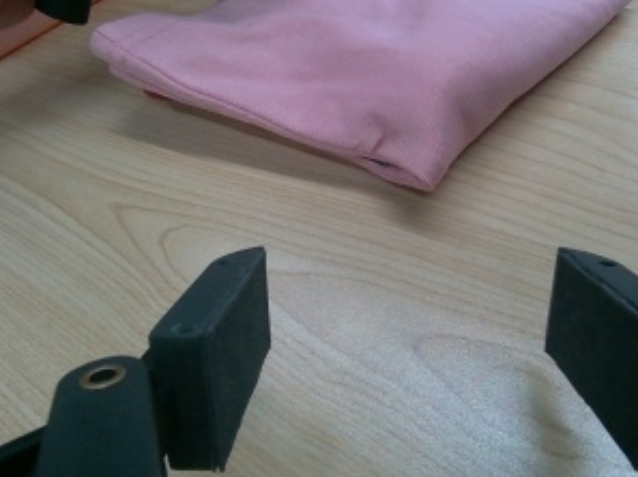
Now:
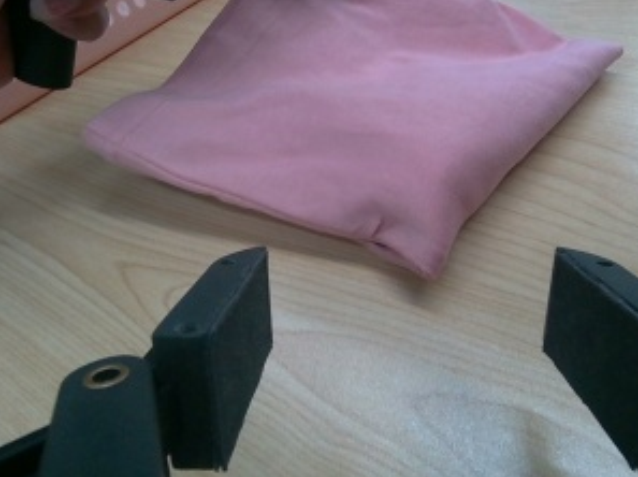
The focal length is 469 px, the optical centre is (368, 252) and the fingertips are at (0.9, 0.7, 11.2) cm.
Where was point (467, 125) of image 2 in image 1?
[472, 43]
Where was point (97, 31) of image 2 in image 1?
out of view
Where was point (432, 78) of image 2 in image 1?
[442, 2]
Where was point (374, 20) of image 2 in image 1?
out of view
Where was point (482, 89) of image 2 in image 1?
[491, 13]
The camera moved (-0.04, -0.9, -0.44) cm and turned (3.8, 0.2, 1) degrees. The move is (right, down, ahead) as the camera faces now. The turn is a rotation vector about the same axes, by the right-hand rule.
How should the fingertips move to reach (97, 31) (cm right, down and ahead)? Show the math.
Same point in image 1: out of view, so can't triangulate
Estimated depth ≈ 20.8 cm
Right of the camera ≈ -12.2 cm
Down from the camera ≈ -10.0 cm
From the fingertips = (right, down, depth) - fingertips = (-12.2, -10.0, 20.8) - (0.9, 0.7, 11.2) = (-13.1, -10.7, 9.6) cm
Would the fingertips close on that exact spot? no
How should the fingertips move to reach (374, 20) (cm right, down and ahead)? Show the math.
Same point in image 1: out of view, so can't triangulate
Estimated depth ≈ 23.8 cm
Right of the camera = (x - centre x) * depth / focal length = (374 - 368) * 23.8 / 469 = 0.3 cm
Down from the camera = (y - centre y) * depth / focal length = (20 - 252) * 23.8 / 469 = -11.8 cm
From the fingertips = (right, down, depth) - fingertips = (0.3, -11.8, 23.8) - (0.9, 0.7, 11.2) = (-0.6, -12.5, 12.6) cm
Would the fingertips close on that exact spot? no
